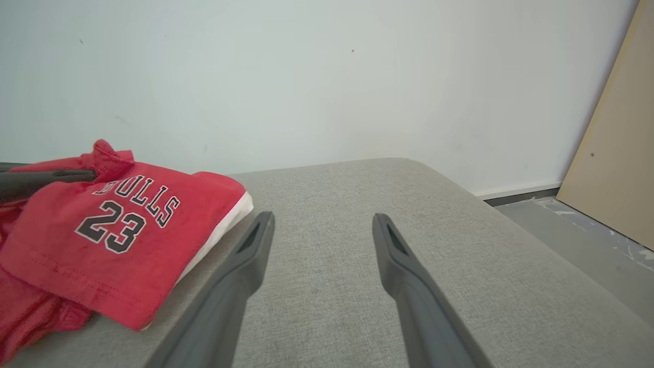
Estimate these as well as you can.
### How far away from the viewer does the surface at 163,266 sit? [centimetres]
I'd estimate 18.8 centimetres.

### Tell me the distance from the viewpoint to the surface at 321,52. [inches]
Close to 22.1 inches.

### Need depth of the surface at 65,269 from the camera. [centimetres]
It's 16.4 centimetres away.

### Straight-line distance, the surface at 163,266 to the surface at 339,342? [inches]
Close to 5.6 inches.

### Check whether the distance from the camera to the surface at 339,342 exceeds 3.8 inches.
Yes

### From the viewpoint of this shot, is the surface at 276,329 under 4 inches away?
No

